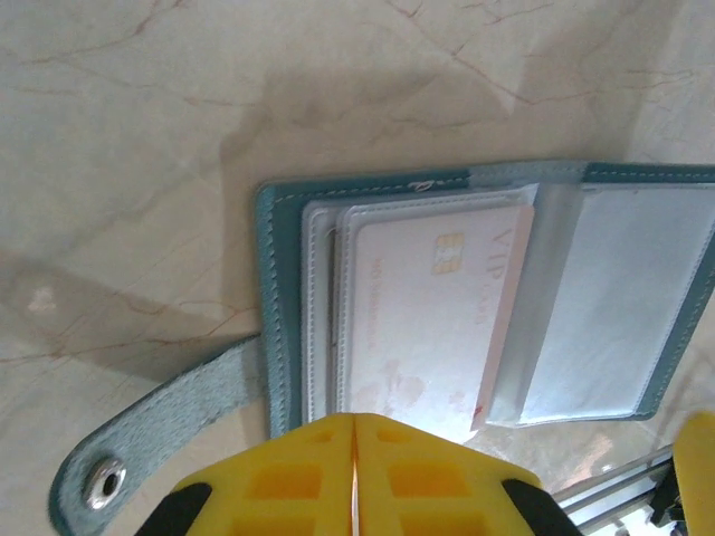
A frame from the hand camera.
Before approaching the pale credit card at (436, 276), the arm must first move 22 millimeters to the right and 19 millimeters up.
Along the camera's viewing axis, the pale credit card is 118 millimeters out.
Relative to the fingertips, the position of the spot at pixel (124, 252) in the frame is higher.
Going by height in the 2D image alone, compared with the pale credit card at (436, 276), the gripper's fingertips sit lower.
